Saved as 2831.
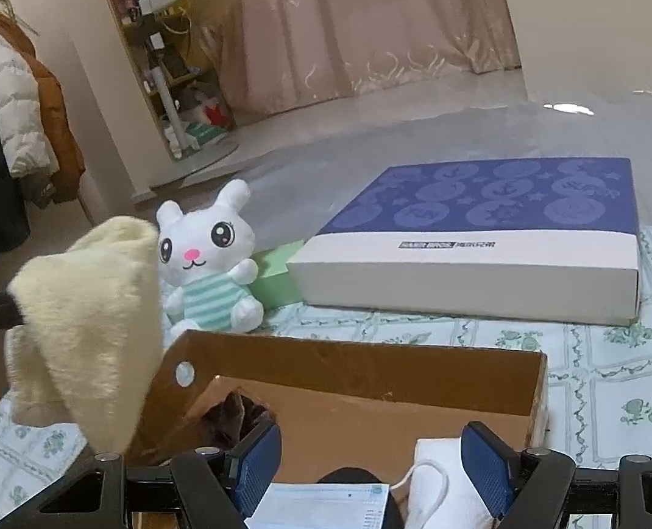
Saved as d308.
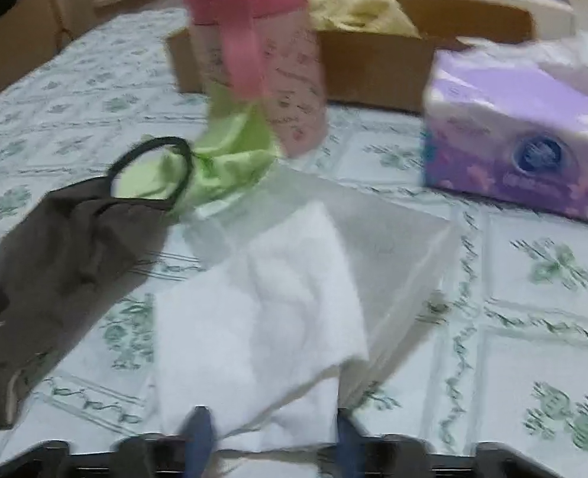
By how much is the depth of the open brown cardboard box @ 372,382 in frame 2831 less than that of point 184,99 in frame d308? 0.07 m
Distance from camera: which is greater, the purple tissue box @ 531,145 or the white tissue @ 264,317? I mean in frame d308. The purple tissue box
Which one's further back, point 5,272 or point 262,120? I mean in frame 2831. Point 262,120
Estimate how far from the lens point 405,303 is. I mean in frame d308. ~0.16 m
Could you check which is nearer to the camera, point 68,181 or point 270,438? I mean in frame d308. Point 270,438
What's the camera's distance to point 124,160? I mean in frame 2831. ~1.67 m
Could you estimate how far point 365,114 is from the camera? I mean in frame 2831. ~1.47 m
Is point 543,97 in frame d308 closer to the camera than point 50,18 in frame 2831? Yes
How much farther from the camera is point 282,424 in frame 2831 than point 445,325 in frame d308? 0.18 m
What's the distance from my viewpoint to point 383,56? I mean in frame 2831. ~1.82 m
